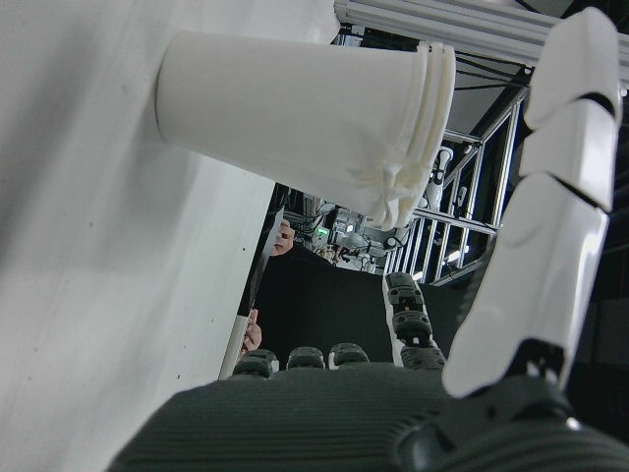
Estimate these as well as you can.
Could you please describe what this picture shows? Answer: A robot hand with white and black fingers is near a stack of white cups on a pale table, with a person's hands and metal framing in the background.
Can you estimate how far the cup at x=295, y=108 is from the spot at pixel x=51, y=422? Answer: 157 millimeters
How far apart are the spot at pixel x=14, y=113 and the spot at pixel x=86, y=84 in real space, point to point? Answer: 33 millimeters
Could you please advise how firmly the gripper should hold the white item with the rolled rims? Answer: Gently, to avoid crushing it.
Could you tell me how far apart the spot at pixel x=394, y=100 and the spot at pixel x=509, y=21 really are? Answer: 539 millimeters
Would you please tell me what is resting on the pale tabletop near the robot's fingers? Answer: A stack of white cups is on the tabletop.
